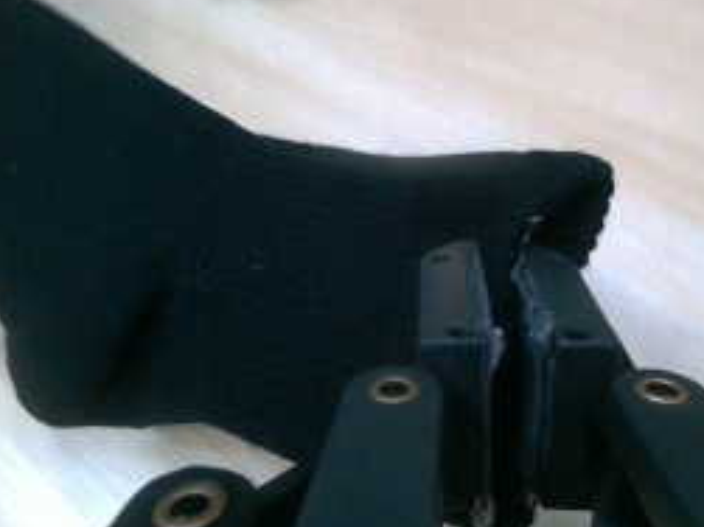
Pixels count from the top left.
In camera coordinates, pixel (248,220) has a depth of sixteen centimetres.
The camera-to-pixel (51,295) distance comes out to eighteen centimetres.
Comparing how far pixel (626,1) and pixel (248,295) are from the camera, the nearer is pixel (248,295).
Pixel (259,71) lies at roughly twenty-six centimetres from the camera.
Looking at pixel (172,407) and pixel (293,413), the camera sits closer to pixel (293,413).
